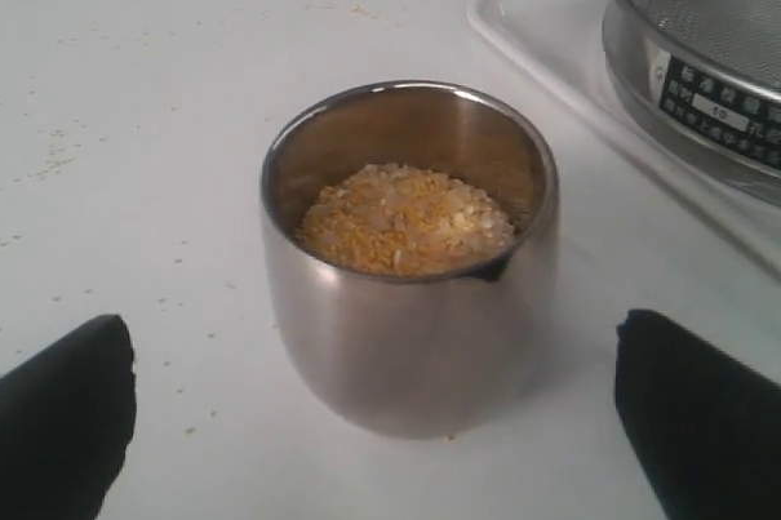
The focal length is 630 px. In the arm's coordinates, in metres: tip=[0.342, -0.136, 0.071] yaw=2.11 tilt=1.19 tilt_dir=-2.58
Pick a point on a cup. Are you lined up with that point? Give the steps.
Cup: at (412, 358)
Spot straight below the gripper: (385, 506)
Gap right in the picture ≈ 0.008 m
Gap up in the picture ≈ 0.013 m
Picture right, in the arm's axes = (cos(yaw), sin(yaw)) = (cos(2.11), sin(2.11)) = (-0.513, 0.858)
Picture up, in the arm's axes = (-sin(yaw), cos(yaw)) = (-0.858, -0.513)
Move = gap right · picture right + gap up · picture up = 0.008 · (-0.513, 0.858) + 0.013 · (-0.858, -0.513) = (-0.015, 0.000) m
Target = tip + move = (0.342, -0.136) + (-0.015, 0.000) = (0.327, -0.136) m
Distance to move = √((-0.015)² + 0.000²) = 0.015 m
Lined up (within 0.02 m)? 0.015 < 0.02, so yes
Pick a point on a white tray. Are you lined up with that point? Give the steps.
White tray: at (541, 17)
Spot straight below the gripper: (385, 506)
Gap right in the picture ≈ 0.087 m
Gap up in the picture ≈ 0.235 m
Picture right, in the arm's axes = (cos(yaw), sin(yaw)) = (cos(2.11), sin(2.11)) = (-0.513, 0.858)
Picture up, in the arm's axes = (-sin(yaw), cos(yaw)) = (-0.858, -0.513)
Move = gap right · picture right + gap up · picture up = 0.087 · (-0.513, 0.858) + 0.235 · (-0.858, -0.513) = (-0.246, -0.046) m
Target = tip + move = (0.342, -0.136) + (-0.246, -0.046) = (0.096, -0.182) m
Distance to move = √((-0.246)² + (-0.046)²) = 0.250 m
Lined up (within 0.02 m)? 0.250 ≥ 0.02, so no
